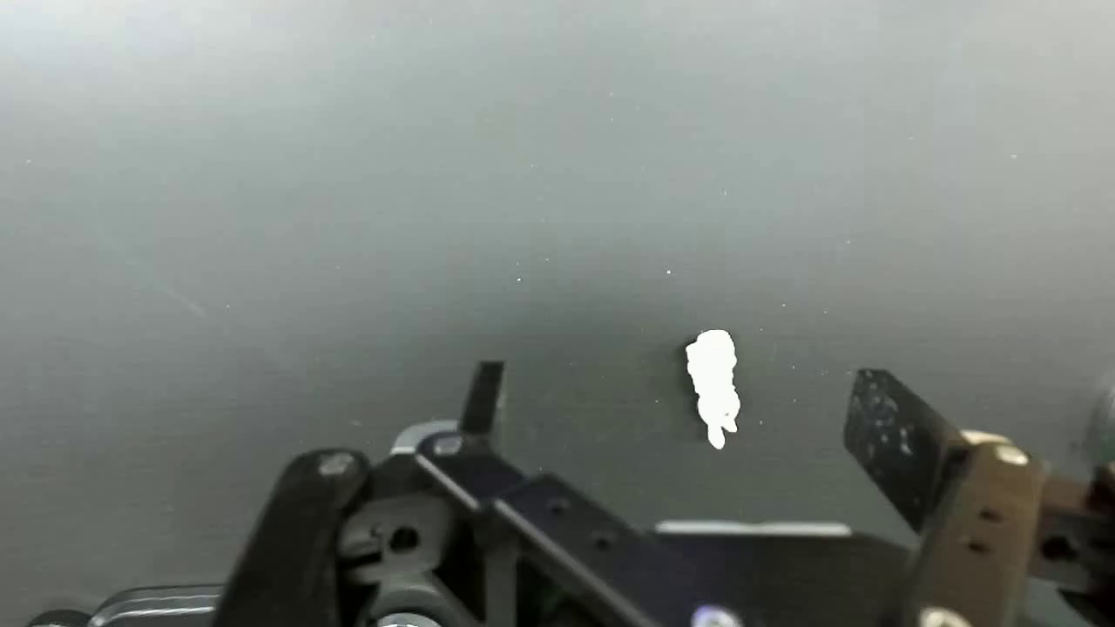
Check whether the width of the white toy is under 5.2 centimeters.
Yes
Before I go further, how long is the white toy?
Approx. 10.2 centimeters
At what distance from the camera does the white toy appear?
Approx. 52.0 centimeters
